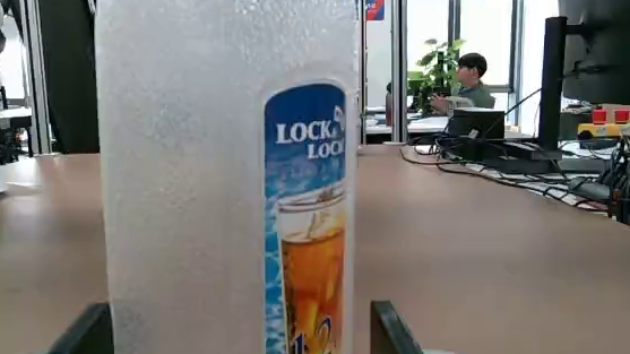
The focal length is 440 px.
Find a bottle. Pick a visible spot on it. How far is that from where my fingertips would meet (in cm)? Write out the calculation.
Where the fingertips would meet: at (245, 305), depth ≈ 15.6 cm
Bottle: at (217, 173), depth ≈ 11.9 cm
Forward = object depth - fingertip depth = 11.9 - 15.6 = -3.7 cm
Right of the fingertips ≈ -0.5 cm
Down from the fingertips ≈ -4.9 cm
Straight-line distance = √(forward² + right² + down²) = √((-3.7)² + (-0.5)² + (-4.9)²) = 6.2 cm
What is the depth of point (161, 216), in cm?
12.2
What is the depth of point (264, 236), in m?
0.123
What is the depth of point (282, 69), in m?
0.120
